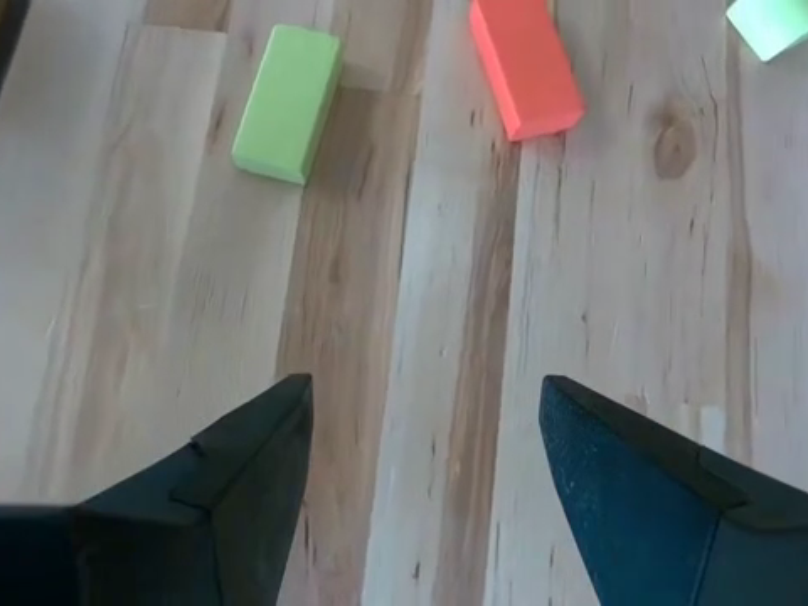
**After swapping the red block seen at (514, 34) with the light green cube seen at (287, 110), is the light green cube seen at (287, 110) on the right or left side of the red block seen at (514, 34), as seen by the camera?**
Right.

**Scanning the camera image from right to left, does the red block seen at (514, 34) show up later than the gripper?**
No.

